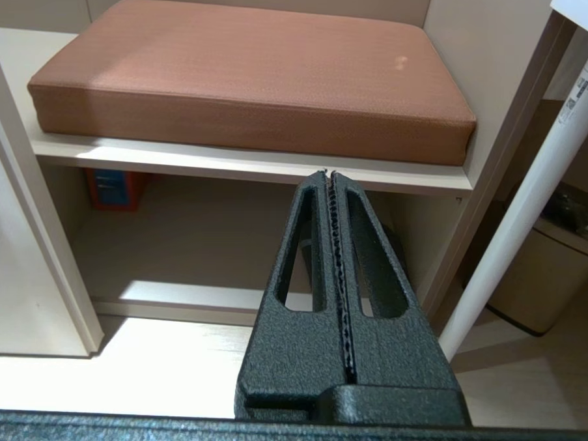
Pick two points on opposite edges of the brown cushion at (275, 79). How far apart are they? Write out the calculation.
Real span ≈ 67.3 cm
Edges: (48, 61), (461, 95)
Span in pixels = sqrt((461 - 48)^2 + (95 - 61)^2) = 414 px
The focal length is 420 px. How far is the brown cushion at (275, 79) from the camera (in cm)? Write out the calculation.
Depth = focal length * real span / span in pixels = 420 * 67.3 / 414 = 68.3 cm
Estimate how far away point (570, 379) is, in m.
0.88
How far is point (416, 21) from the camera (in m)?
0.96
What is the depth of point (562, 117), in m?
0.49
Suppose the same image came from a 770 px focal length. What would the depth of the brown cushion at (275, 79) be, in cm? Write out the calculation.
Depth = focal length * real span / span in pixels = 770 * 67.3 / 414 = 125.2 cm
